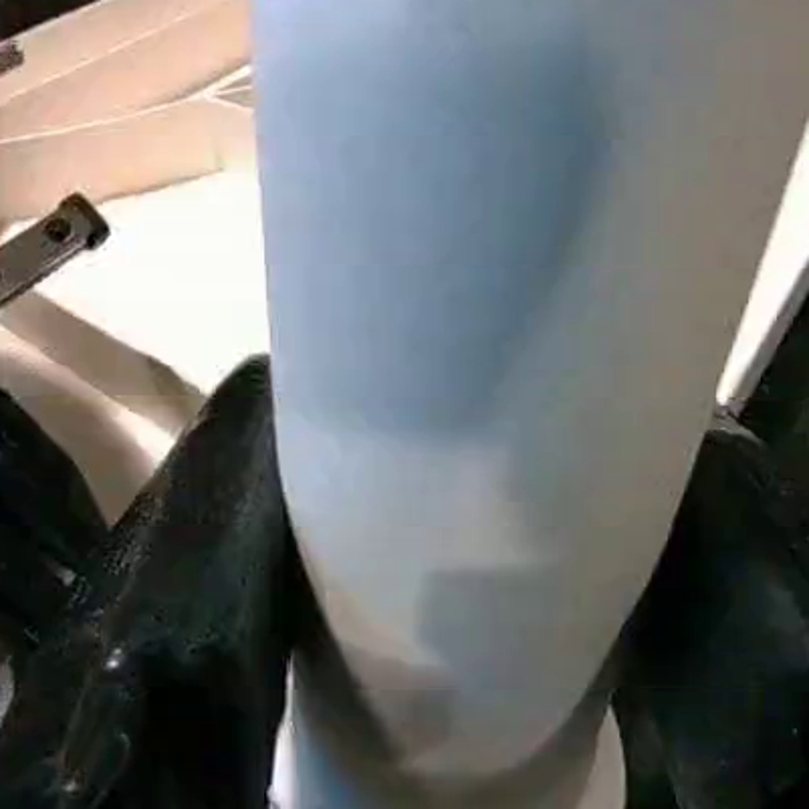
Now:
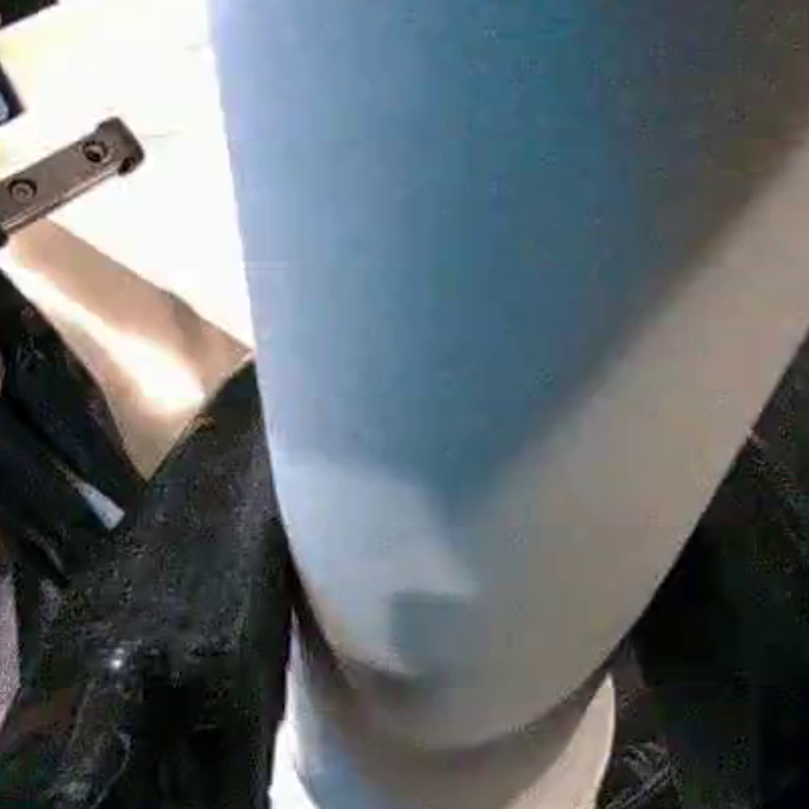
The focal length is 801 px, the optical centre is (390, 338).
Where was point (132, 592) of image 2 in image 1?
on the gripper
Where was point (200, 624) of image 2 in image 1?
on the gripper
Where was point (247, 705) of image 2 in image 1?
on the gripper
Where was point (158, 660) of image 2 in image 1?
on the gripper
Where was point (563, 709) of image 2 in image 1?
on the gripper
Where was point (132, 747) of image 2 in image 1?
on the gripper
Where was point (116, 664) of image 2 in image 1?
on the gripper
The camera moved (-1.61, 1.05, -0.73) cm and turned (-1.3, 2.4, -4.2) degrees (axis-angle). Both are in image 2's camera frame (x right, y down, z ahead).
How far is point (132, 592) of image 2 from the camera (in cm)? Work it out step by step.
In image 1: it moves with the camera, so can't triangulate
Estimated depth ≈ 6.2 cm
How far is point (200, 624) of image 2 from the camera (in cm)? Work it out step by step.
In image 1: it moves with the camera, so can't triangulate
Estimated depth ≈ 6.0 cm
